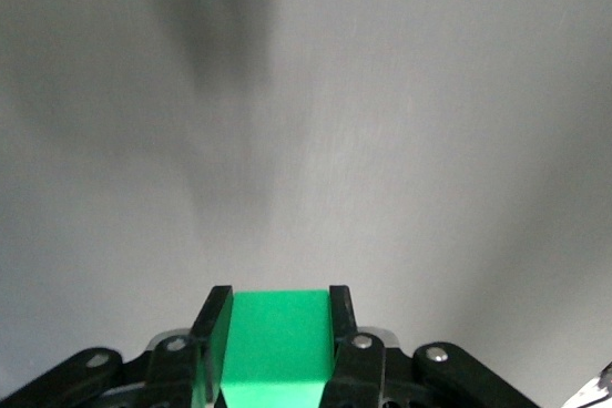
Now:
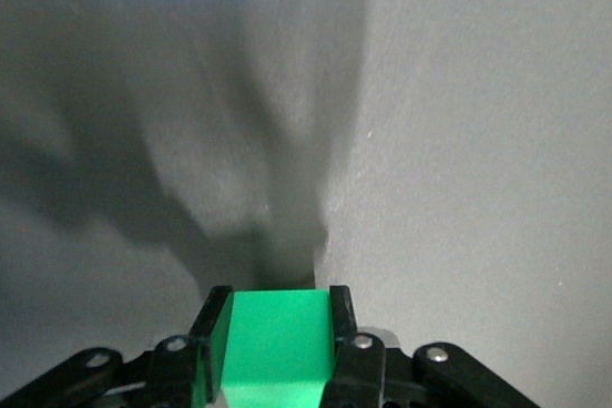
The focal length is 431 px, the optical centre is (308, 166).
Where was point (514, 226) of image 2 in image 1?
hidden
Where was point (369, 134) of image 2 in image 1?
hidden
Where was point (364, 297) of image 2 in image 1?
hidden
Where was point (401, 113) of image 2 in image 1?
hidden
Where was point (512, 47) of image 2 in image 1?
hidden
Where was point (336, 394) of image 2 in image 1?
on the gripper
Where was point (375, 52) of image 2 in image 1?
hidden
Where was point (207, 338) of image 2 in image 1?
on the gripper
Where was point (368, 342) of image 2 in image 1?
on the gripper
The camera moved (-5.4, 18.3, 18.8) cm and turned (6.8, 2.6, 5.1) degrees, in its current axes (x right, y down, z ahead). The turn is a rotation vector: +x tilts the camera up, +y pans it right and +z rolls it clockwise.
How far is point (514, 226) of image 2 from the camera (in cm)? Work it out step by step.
Same point in image 1: hidden, so can't triangulate
Depth: about 17.6 cm
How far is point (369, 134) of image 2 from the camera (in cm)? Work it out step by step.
Same point in image 1: hidden, so can't triangulate
Depth: about 14.0 cm
